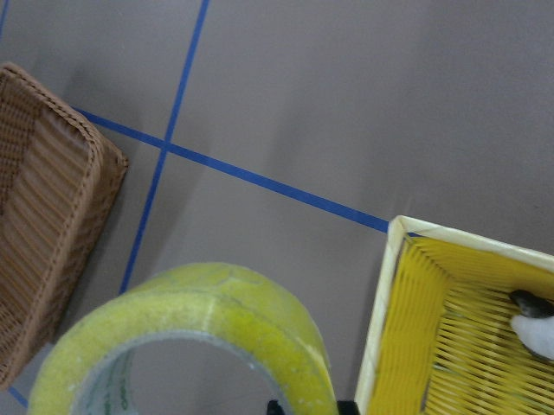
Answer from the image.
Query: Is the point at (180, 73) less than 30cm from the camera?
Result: no
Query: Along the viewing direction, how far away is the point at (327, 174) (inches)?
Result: 14.6
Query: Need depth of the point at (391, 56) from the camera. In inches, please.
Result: 13.8
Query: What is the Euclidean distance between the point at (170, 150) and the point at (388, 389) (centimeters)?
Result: 33.0
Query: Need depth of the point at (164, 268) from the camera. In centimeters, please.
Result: 45.0
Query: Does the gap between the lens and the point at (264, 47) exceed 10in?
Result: yes
